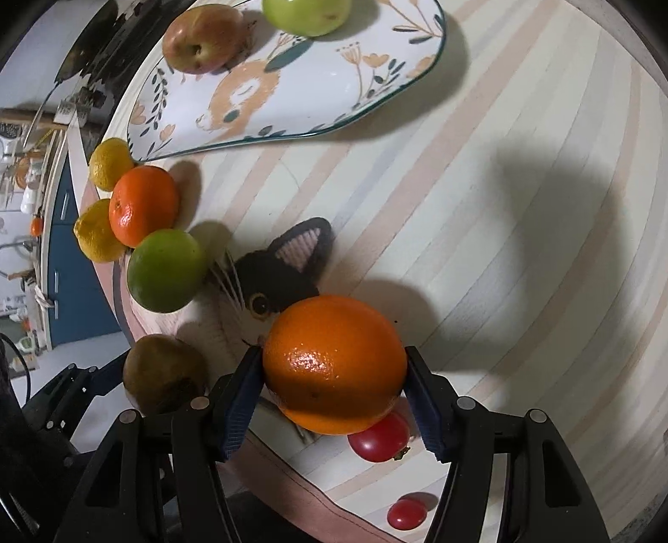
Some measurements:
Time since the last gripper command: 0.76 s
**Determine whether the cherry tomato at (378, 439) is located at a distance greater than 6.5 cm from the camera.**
yes

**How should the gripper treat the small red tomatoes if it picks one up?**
Gently, with a light squeeze

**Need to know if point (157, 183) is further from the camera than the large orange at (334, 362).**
yes

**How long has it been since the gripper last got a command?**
It has been 0.76 s since the last gripper command.

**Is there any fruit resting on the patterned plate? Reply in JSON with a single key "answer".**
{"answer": "yes"}

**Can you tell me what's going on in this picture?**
A black two-fingered gripper is closed around or poised at an orange above a striped table with a cat design, with other fruit, small tomatoes and a patterned plate nearby.

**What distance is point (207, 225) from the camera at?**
16.7 cm

